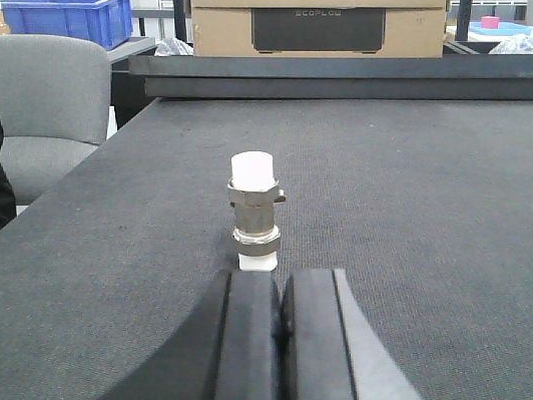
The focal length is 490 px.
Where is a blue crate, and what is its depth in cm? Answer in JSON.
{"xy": [62, 15], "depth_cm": 143.5}
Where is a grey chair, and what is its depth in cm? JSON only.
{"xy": [37, 103], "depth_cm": 115.2}
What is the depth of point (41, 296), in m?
0.373
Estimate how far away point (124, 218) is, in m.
0.488
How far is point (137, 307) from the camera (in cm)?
35.7
